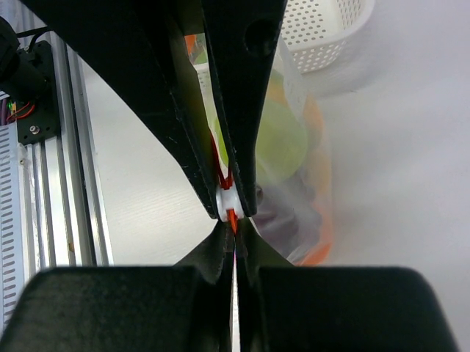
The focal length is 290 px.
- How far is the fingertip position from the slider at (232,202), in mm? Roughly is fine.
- 34 millimetres
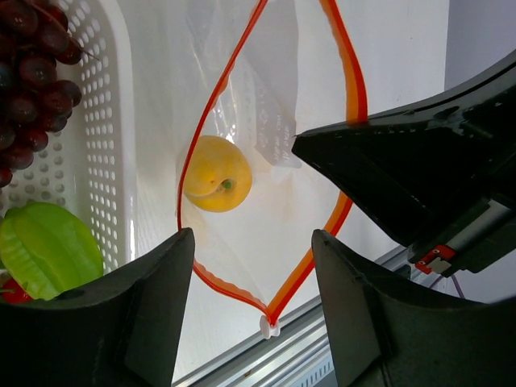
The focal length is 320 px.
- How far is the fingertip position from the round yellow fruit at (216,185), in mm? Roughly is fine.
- 158 millimetres
